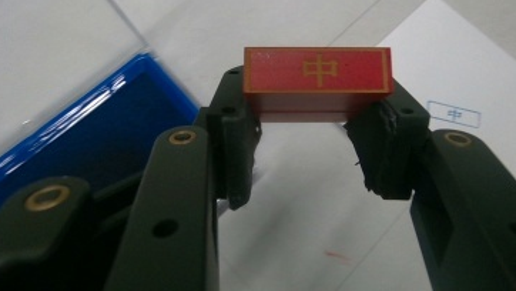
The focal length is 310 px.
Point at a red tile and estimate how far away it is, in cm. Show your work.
Pixel: (317, 80)
Endpoints: (243, 84), (392, 84)
Size in pixels = 392 − 243 = 149 px
Physical size ≈ 3.8 cm
Depth = focal length × physical size / size in pixels = 310 × 3.8 / 149 = 7.9 cm
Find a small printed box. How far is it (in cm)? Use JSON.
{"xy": [452, 114], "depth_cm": 17.2}
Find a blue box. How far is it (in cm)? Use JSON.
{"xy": [87, 134], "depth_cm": 15.0}
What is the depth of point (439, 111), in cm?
17.2
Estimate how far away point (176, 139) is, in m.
0.076
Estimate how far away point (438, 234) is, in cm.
7.1
